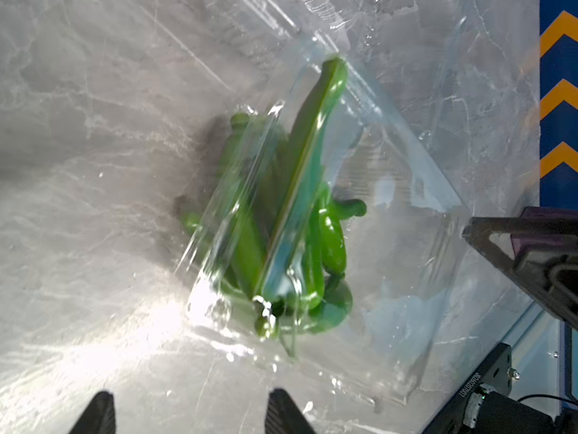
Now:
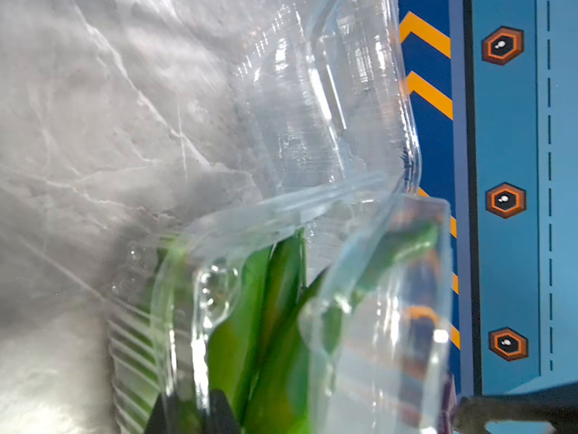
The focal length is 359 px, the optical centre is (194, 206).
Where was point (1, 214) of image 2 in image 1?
out of view
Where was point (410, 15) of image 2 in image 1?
out of view
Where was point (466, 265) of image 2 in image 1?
out of view
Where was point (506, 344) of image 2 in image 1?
out of view
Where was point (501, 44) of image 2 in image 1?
out of view
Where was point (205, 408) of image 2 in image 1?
moved
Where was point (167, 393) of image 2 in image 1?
moved
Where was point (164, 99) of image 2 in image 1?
out of view
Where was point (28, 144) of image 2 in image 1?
out of view
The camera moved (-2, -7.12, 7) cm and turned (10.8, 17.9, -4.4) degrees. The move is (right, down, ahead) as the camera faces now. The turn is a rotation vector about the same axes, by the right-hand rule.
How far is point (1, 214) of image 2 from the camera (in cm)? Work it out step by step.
Same point in image 1: out of view, so can't triangulate
Estimated depth: about 10.6 cm
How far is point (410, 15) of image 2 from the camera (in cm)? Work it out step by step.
Same point in image 1: out of view, so can't triangulate
Estimated depth: about 55.0 cm
